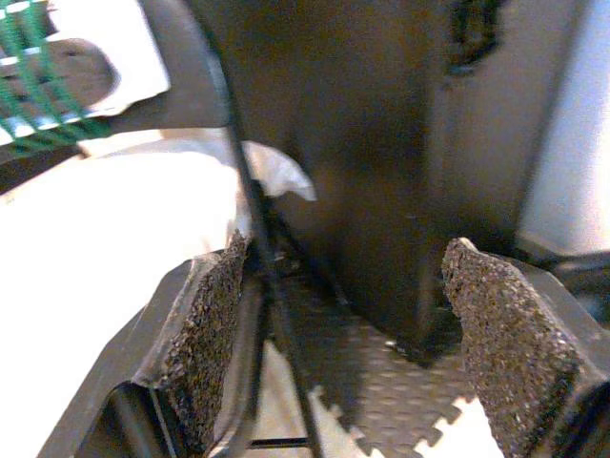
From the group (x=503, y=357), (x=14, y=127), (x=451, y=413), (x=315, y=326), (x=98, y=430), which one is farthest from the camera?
(x=315, y=326)

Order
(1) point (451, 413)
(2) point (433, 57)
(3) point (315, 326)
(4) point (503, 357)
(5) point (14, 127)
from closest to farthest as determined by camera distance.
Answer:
(4) point (503, 357), (2) point (433, 57), (5) point (14, 127), (1) point (451, 413), (3) point (315, 326)

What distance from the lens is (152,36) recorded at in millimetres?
395

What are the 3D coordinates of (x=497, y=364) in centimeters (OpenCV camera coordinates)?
(4.0, 2.9, 7.9)

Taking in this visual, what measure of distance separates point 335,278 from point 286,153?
0.350 m

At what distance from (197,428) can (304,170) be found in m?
0.540

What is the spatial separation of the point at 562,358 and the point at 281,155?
543 mm

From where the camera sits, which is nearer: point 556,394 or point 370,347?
point 556,394

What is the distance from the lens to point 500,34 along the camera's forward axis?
13.11 inches

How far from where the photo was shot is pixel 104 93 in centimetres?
40.4

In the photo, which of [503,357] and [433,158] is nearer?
[503,357]

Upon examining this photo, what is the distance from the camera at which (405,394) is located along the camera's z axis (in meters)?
0.744

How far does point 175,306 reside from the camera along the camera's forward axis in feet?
0.236

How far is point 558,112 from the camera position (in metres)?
0.609

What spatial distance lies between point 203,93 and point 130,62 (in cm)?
7.7

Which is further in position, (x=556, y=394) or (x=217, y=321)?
(x=217, y=321)

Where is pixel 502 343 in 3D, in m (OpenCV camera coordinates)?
(0.040, 0.024, 0.077)

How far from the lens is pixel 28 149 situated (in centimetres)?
47.3

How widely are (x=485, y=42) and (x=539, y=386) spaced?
1.110 feet

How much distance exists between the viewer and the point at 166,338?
66 mm

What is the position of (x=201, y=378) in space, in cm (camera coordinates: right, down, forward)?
(-2.0, 3.0, 7.4)

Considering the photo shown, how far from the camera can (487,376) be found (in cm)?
8.3
